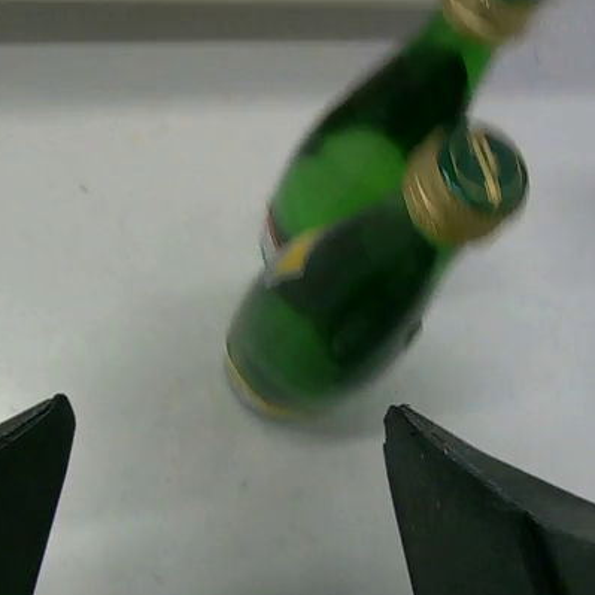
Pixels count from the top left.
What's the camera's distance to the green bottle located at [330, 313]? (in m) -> 0.193 metres
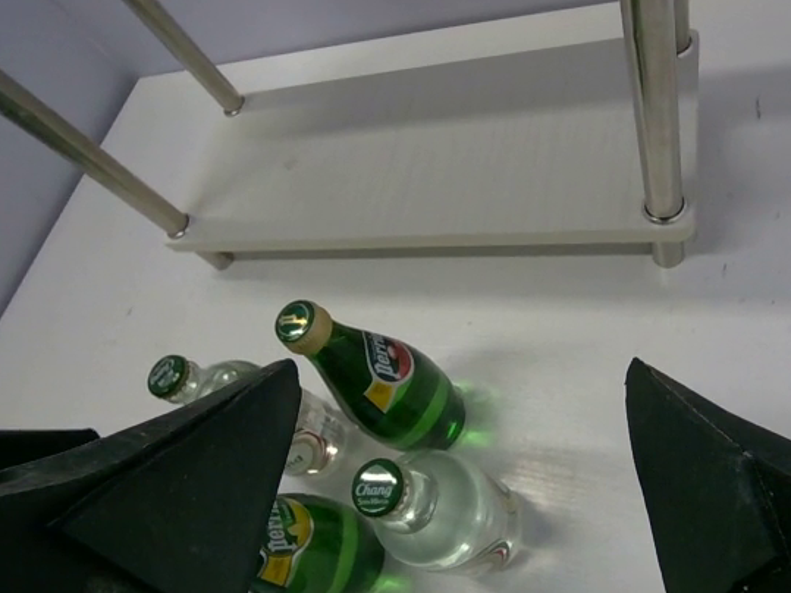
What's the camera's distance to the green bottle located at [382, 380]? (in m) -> 0.350 metres
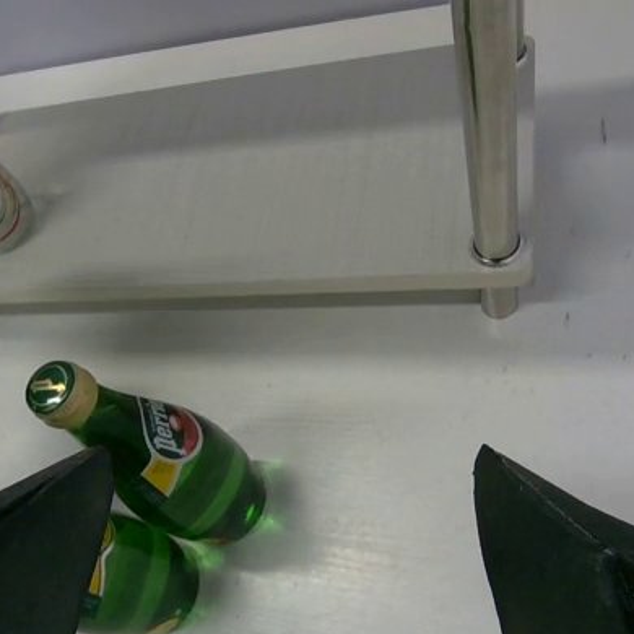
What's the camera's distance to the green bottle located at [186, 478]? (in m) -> 0.332 metres
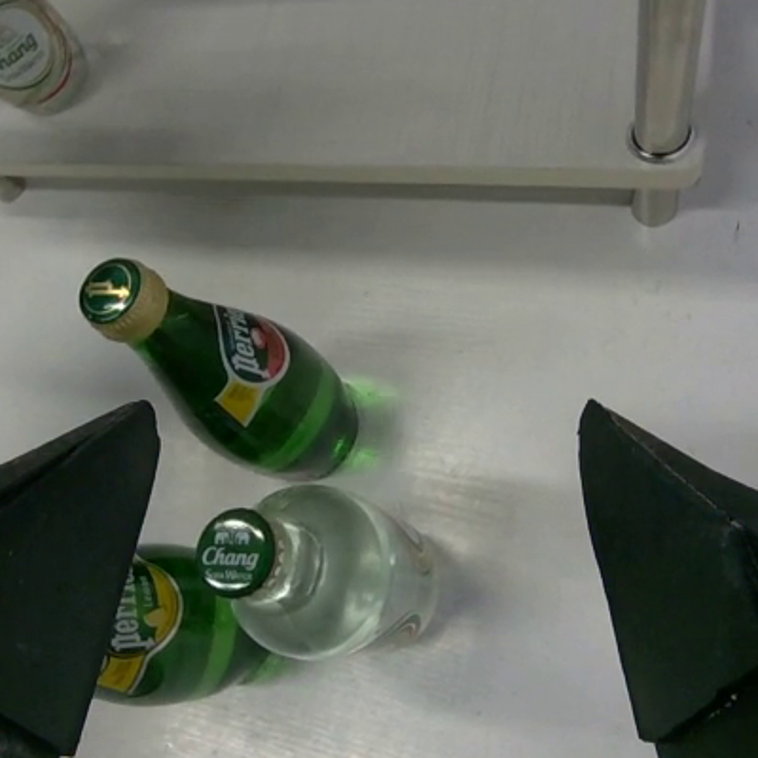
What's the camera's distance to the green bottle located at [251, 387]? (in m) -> 0.308 metres
